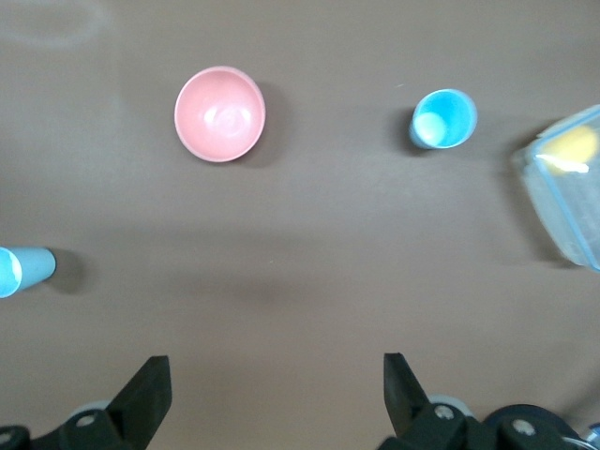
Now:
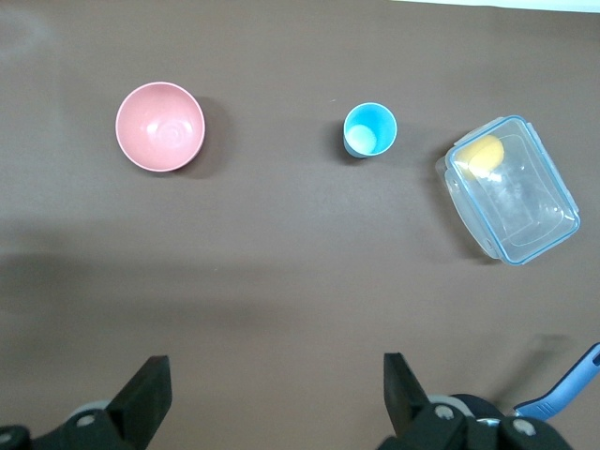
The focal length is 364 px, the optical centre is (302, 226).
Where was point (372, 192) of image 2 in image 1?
[439, 186]
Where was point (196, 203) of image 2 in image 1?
[252, 194]
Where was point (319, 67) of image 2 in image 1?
[386, 49]
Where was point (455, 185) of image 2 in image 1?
[537, 181]
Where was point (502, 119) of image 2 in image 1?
[598, 108]
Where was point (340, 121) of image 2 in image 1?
[408, 108]
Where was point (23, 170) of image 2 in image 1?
[86, 156]
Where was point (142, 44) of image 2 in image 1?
[200, 26]
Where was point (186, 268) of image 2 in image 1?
[241, 259]
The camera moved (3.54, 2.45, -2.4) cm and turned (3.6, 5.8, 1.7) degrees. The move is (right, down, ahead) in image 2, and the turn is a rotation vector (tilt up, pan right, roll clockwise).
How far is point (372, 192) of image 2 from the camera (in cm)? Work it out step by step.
In image 1: (439, 186)
Lens distortion: small
With the camera's turn undone = (439, 186) rotated by (-3.6, -5.8, -1.7) degrees = (397, 207)
Parallax in x = 397 - 372 = 25 px
Pixels from centre = 397 - 302 = 95 px
Depth = (focal length * move right - pixels from centre * move ahead) / parallax = (364 * 3.54 - 95 * (-2.4)) / 25 = (1288.56 - (-228)) / 25 = 1516.56 / 25 = 60.7 cm
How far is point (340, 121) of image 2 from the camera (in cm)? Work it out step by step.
In image 1: (408, 108)
Lens distortion: small
With the camera's turn undone = (408, 108) rotated by (-3.6, -5.8, -1.7) degrees = (364, 133)
Parallax in x = 364 - 340 = 24 px
Pixels from centre = 364 - 302 = 62 px
Depth = (focal length * move right - pixels from centre * move ahead) / parallax = (364 * 3.54 - 62 * (-2.4)) / 24 = (1288.56 - (-148.8)) / 24 = 1437.36 / 24 = 59.9 cm
